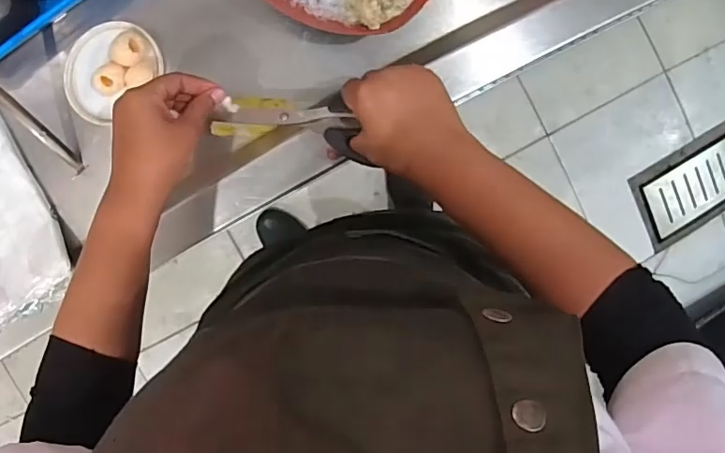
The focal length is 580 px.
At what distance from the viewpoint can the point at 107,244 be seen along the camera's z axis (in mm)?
375

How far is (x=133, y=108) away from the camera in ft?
1.299

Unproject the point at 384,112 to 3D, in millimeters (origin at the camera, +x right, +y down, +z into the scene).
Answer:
(17, -83, 416)

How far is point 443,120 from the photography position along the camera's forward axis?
1.374 feet

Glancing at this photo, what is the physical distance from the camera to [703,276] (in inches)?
53.26

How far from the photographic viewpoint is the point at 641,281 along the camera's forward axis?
0.364 metres

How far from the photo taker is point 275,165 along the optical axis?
51.3cm

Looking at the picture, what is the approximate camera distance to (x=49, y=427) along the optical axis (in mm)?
348

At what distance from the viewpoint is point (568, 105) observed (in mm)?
1342

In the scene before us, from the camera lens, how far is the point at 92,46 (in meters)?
0.509

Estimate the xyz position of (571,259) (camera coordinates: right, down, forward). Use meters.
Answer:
(0.136, 0.019, 0.358)

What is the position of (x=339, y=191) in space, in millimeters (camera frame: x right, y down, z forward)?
(-54, -82, 1375)
